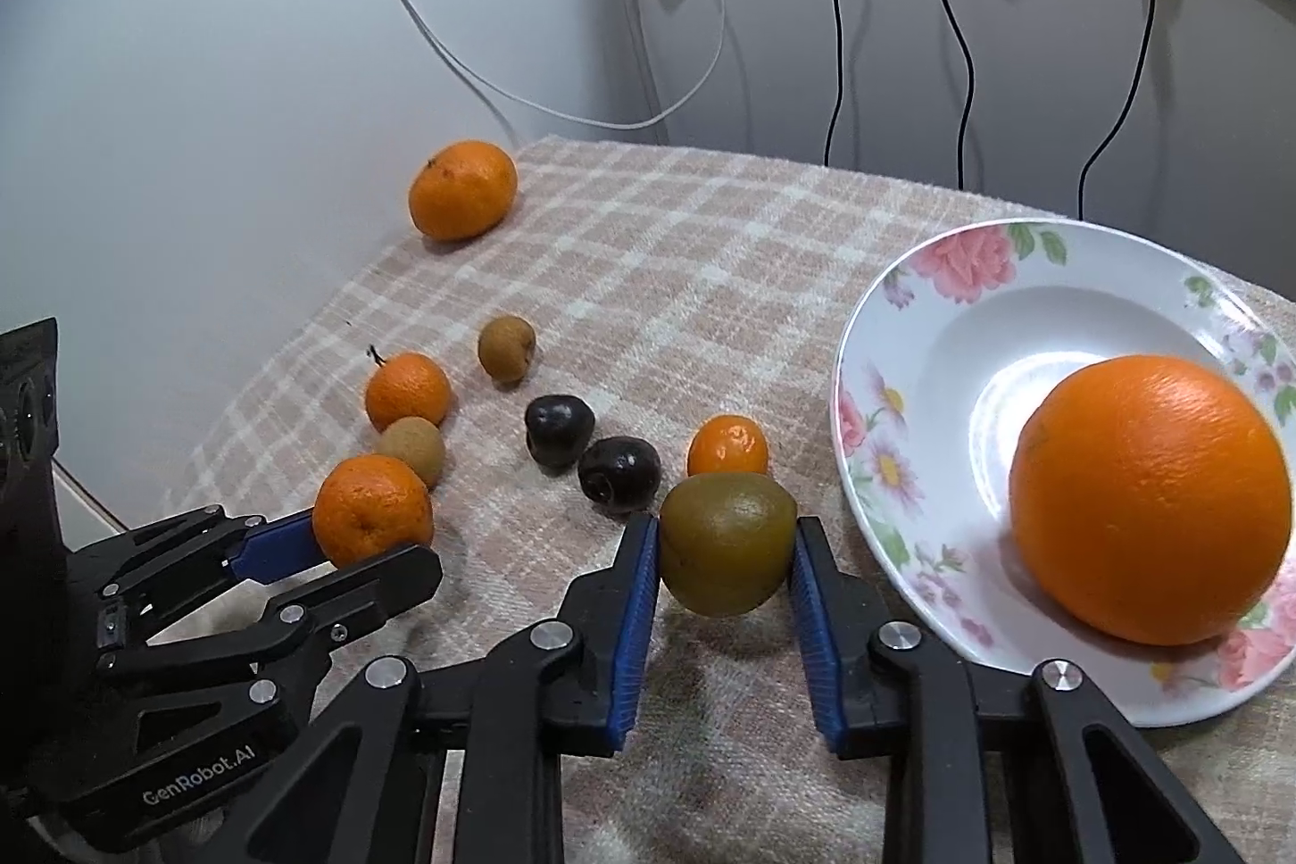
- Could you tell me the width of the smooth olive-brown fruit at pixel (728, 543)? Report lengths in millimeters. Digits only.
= 28
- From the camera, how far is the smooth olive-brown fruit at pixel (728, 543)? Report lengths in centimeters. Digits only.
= 10.5
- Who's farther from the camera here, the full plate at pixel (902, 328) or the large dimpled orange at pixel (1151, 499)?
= full plate
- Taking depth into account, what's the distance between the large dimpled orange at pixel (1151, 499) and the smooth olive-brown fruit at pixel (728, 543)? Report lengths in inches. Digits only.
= 3.3
